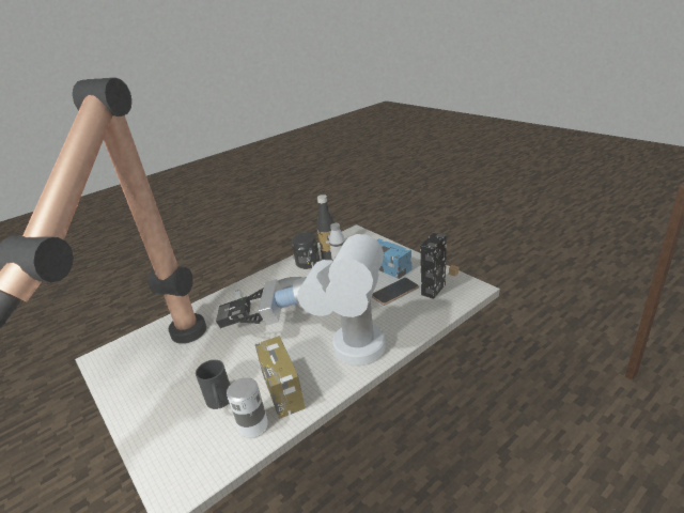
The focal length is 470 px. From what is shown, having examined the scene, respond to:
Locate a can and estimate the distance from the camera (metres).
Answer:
[247, 407], 0.967 metres

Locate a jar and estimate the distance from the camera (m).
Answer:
(306,250), 1.548 m

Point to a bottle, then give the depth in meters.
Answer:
(324, 228), 1.554 meters

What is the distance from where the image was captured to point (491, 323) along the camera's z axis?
256.0 centimetres

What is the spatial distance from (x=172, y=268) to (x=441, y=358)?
5.140ft

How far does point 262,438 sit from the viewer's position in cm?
101.2

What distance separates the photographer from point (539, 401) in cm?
208.0

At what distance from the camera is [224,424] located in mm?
1056

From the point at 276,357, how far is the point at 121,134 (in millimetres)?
607

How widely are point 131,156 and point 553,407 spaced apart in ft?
6.333

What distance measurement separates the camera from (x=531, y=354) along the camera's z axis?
2330 mm

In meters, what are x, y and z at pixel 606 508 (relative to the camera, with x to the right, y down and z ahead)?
(0.939, 0.893, 1.655)

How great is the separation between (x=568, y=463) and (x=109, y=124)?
6.355ft

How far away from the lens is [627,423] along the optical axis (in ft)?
6.354

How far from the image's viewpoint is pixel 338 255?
41.51 inches

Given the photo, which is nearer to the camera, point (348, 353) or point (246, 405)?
point (246, 405)

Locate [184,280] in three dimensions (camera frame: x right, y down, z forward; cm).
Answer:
(-42.3, 6.5, 125.2)

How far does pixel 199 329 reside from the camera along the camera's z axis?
1.320 meters

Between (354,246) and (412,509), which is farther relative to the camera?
(412,509)

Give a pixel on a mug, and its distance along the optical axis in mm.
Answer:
(215,385), 1051 mm

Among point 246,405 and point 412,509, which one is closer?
point 246,405
